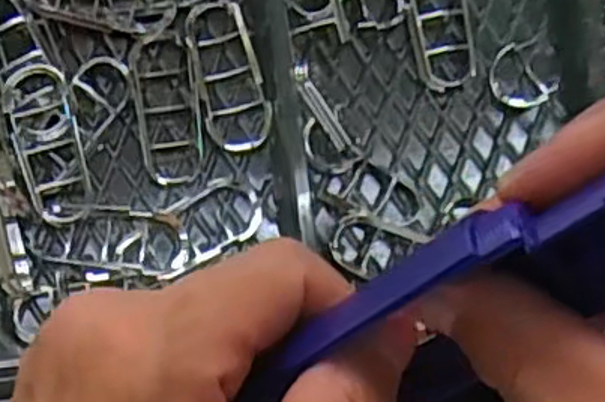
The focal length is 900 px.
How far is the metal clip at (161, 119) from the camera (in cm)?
30.8
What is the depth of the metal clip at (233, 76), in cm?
31.0
